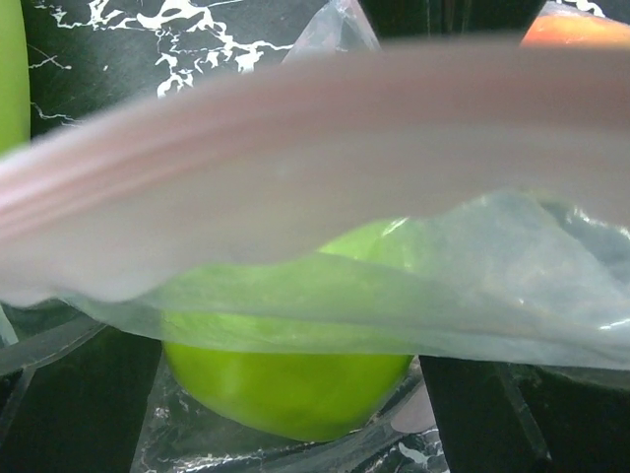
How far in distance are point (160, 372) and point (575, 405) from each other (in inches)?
5.32

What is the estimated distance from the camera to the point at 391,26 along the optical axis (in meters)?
0.088

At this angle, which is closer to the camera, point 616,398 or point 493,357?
point 616,398

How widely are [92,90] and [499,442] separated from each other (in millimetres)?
207

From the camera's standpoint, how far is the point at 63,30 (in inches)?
7.91

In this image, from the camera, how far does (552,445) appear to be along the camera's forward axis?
0.225ft

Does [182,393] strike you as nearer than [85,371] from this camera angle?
No

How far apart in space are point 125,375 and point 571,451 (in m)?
0.099

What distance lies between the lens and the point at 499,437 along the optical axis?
8.6 cm

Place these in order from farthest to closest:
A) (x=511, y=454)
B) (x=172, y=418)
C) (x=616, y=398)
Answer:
(x=172, y=418)
(x=511, y=454)
(x=616, y=398)

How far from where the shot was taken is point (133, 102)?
19.1 centimetres

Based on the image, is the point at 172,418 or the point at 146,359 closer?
the point at 146,359

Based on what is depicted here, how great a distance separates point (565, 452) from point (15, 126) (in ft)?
0.627

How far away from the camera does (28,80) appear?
6.89 inches

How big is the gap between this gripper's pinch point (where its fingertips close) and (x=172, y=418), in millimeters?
63

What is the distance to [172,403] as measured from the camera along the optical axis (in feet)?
0.500

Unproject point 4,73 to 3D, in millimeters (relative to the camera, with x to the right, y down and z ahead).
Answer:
(-110, -58, 145)

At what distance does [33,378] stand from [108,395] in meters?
0.032

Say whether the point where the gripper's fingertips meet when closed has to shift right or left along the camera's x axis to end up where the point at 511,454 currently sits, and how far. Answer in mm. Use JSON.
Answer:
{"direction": "right", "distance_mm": 47}

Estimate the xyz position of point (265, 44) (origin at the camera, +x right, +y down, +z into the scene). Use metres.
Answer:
(-0.024, -0.092, 0.203)

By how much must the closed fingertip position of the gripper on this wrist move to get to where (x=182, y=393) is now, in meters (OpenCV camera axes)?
(-0.039, 0.039, 0.004)

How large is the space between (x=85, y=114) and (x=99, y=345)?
0.444 feet

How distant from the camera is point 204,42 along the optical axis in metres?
0.202

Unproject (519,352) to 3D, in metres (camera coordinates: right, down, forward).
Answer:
(0.041, 0.023, 0.087)

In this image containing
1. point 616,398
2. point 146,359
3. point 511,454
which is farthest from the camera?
point 146,359

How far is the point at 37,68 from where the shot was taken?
0.637 ft
